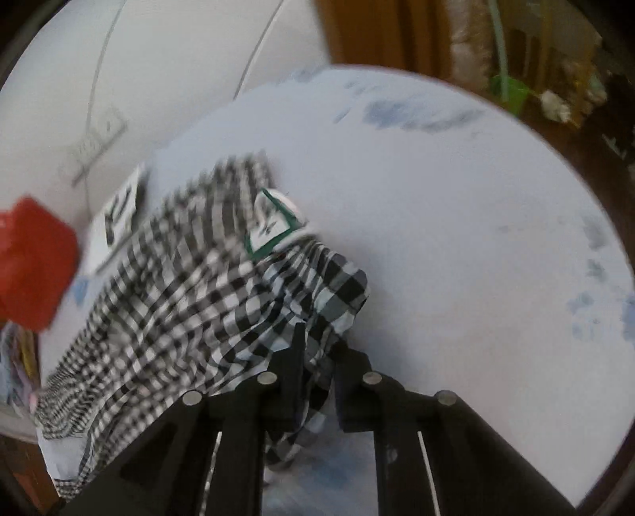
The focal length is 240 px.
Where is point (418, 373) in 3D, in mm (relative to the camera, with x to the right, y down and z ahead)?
(68, 72, 143)

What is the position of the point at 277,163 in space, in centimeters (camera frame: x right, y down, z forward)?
(-4.7, -12.1, 26.7)

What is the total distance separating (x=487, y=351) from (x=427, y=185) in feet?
0.506

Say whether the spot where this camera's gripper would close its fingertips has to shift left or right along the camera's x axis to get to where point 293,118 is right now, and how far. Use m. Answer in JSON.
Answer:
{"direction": "left", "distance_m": 0.036}

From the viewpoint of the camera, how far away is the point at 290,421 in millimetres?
66

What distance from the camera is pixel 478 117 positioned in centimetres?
23.3

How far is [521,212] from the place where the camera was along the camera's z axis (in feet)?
0.549

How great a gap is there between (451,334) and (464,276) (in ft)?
0.152

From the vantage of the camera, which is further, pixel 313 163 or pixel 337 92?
pixel 337 92

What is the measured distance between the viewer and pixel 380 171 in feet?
0.735

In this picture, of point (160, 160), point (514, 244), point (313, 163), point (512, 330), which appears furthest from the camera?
point (160, 160)

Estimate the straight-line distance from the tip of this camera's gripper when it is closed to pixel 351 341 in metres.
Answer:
0.045

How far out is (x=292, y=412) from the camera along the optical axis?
0.068 metres

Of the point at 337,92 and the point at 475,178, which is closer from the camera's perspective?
the point at 475,178

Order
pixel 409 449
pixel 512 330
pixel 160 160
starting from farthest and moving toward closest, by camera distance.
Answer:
pixel 160 160 > pixel 512 330 > pixel 409 449

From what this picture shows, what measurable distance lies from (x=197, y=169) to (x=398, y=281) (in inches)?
12.62

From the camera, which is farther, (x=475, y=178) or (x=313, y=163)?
(x=313, y=163)

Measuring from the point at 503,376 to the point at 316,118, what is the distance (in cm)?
35.8

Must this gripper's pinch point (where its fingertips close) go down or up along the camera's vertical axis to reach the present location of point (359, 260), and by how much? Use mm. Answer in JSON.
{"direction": "up", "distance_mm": 42}

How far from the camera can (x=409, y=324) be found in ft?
0.521

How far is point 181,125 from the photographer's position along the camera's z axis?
505 millimetres

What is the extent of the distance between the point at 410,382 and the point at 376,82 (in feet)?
1.406

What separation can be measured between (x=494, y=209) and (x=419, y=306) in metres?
0.121

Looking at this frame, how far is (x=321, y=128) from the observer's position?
0.920 ft

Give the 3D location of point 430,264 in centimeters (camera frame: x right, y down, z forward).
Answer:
(8.7, -0.2, 17.3)

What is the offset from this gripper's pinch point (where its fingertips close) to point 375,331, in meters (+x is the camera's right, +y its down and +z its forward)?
(0.039, 0.009, 0.034)

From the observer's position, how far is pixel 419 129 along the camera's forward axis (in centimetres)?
24.1
